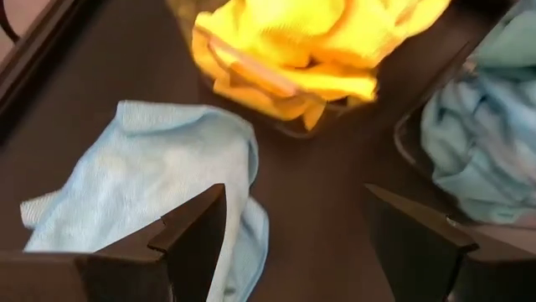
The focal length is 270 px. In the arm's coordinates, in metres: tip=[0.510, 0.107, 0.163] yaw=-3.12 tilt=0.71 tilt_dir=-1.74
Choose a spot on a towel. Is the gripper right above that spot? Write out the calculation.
Towel: pixel (143, 197)
Where the gripper would land: (256, 229)
Offset right in the image ≈ -0.100 m
Offset up in the image ≈ 0.026 m
Image right, in the arm's axes = (cos(yaw), sin(yaw)) = (cos(-3.12), sin(-3.12)) = (-1.000, -0.022)
Image up, in the arm's axes = (-sin(yaw), cos(yaw)) = (0.022, -1.000)
Move = offset right × image right + offset up × image up = -0.100 × (-1.000, -0.022) + 0.026 × (0.022, -1.000) = (0.101, -0.024) m
Goal = tip + move = (0.510, 0.107) + (0.101, -0.024) = (0.611, 0.083) m
Length of the move = √(0.101² + (-0.024)²) = 0.104 m
Lined up (within 0.02 m)? 0.104 ≥ 0.02, so no
